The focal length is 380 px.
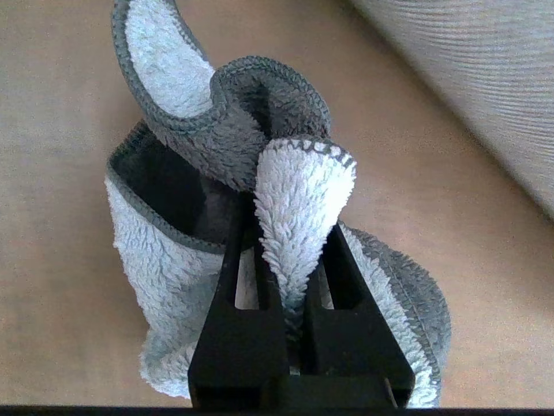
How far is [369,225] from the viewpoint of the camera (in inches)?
9.73

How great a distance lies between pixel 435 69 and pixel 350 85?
0.158 feet

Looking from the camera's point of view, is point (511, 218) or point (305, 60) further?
point (511, 218)

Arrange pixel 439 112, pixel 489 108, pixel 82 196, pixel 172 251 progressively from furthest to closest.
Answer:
pixel 439 112 → pixel 489 108 → pixel 82 196 → pixel 172 251

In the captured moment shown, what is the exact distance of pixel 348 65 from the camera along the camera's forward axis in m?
0.24

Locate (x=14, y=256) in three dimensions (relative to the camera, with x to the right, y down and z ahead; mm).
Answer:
(-117, 22, 157)

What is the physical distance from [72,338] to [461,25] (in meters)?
0.24

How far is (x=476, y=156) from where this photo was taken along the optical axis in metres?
0.29

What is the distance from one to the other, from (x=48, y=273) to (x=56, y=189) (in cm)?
3.9

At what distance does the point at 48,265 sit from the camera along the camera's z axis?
163 millimetres

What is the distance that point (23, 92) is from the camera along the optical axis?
0.524ft

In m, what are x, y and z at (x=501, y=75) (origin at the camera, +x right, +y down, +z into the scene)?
(0.111, -0.065, 0.195)

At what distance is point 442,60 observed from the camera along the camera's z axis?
210 millimetres

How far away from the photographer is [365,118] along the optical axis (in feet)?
0.80

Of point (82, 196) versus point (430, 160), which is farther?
point (430, 160)

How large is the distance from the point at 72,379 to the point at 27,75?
141 millimetres

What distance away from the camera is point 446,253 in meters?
0.28

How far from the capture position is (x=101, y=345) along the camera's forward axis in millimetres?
173

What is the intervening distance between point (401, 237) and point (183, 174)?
16.4 cm

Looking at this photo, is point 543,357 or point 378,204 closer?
point 378,204

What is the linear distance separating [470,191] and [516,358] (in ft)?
0.47

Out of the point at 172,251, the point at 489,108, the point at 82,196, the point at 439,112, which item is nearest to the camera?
the point at 172,251

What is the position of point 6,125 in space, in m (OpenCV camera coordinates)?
(-0.120, -0.036, 0.157)
